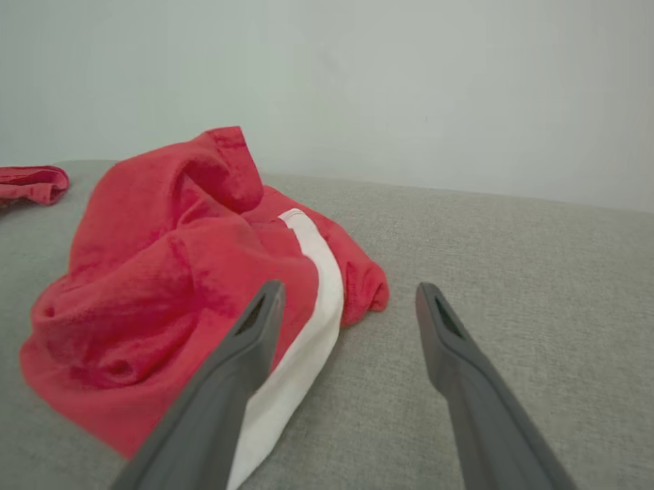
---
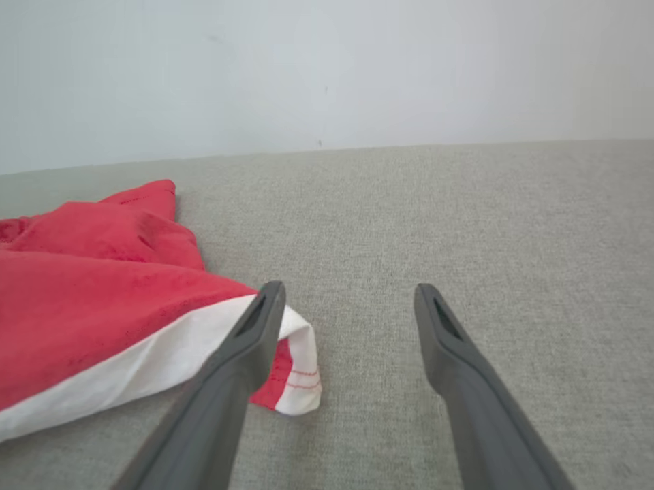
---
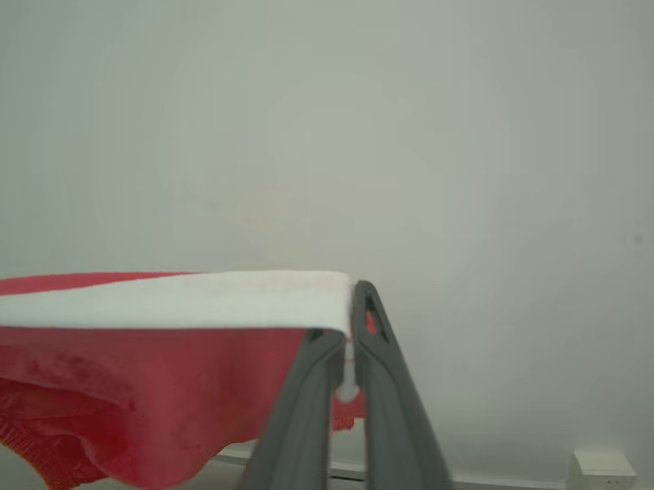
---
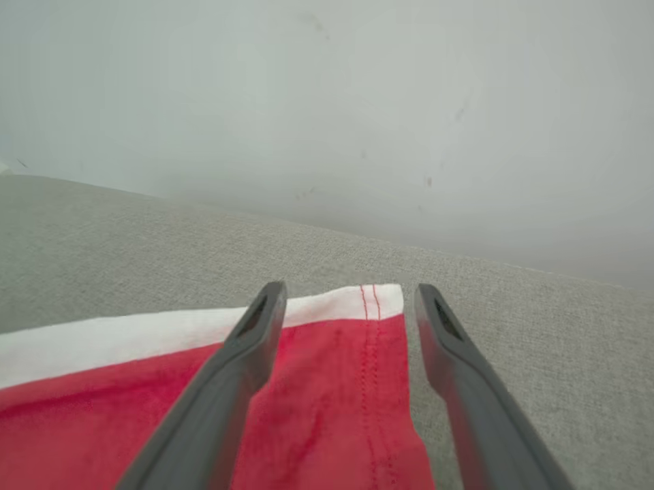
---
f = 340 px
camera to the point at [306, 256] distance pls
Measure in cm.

The camera is separated from the point at [306, 256] by 18.7 cm.

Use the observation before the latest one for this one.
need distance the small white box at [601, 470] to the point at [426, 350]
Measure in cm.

The vector from the small white box at [601, 470] to the point at [426, 350] has a length of 35.0 cm.

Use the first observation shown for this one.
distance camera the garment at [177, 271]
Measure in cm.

Relative to the camera, the garment at [177, 271] sits at a depth of 13.0 cm.

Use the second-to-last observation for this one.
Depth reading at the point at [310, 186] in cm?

By my estimate, the point at [310, 186] is 45.3 cm from the camera.

